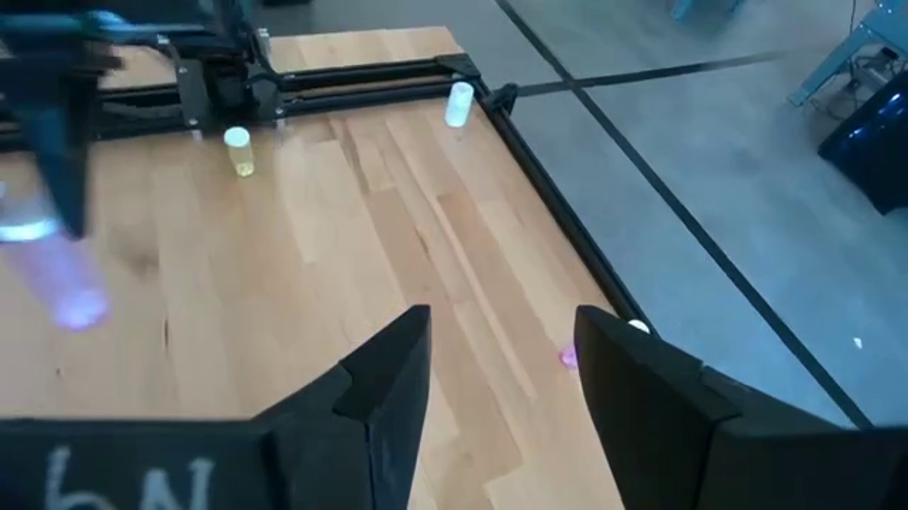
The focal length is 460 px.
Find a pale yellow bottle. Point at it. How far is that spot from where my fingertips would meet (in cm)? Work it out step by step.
Where the fingertips would meet: at (496, 327), depth ≈ 10.9 cm
Pale yellow bottle: at (237, 140), depth ≈ 53.2 cm
Ahead = object depth - fingertip depth = 53.2 - 10.9 = 42.3 cm
Right of the fingertips ≈ -26.3 cm
Down from the fingertips ≈ -14.7 cm
Total distance = √(ahead² + right² + down²) = √(42.3² + (-26.3)² + (-14.7)²) = 51.9 cm
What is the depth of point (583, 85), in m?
2.421
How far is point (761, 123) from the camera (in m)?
2.540
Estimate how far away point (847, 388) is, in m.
1.626
